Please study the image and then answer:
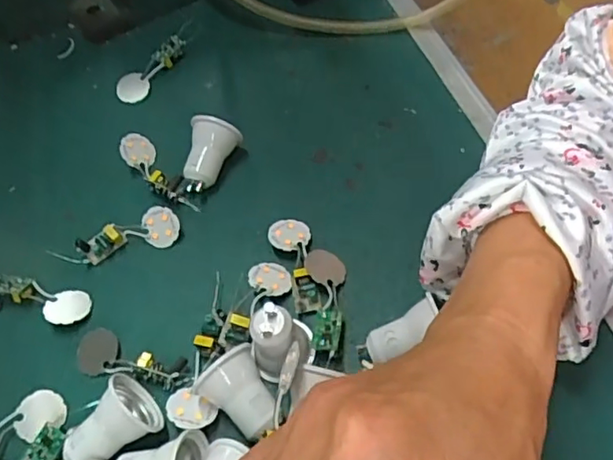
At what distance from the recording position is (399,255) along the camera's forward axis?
12.86 inches

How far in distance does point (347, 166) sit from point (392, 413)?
0.236m

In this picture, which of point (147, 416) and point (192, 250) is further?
point (192, 250)

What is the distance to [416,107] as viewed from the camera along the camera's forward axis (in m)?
0.385

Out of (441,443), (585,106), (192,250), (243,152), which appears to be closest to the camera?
(441,443)

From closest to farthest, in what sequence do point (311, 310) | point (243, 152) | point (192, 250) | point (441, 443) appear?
point (441, 443) → point (311, 310) → point (192, 250) → point (243, 152)

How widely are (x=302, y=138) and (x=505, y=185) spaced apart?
6.98 inches

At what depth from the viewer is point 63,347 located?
0.322 m

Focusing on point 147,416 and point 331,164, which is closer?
point 147,416

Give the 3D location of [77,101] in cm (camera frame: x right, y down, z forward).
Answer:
(-17.3, -9.9, 43.5)

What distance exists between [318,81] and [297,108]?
0.029 meters

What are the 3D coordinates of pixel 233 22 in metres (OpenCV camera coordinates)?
(-0.060, -0.171, 0.460)

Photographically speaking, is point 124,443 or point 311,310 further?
point 311,310

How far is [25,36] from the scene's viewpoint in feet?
1.582

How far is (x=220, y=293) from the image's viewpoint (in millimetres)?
325

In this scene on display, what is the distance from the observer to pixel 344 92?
0.404m

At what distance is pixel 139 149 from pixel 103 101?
7.6 centimetres

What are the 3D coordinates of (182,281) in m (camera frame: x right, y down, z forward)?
(-0.071, 0.029, 0.335)

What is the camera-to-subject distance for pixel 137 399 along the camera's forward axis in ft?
0.977

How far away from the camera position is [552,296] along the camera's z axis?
8.01 inches

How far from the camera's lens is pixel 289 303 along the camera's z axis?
1.041 feet

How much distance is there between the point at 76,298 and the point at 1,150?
0.154m

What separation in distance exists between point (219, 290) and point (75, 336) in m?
0.082
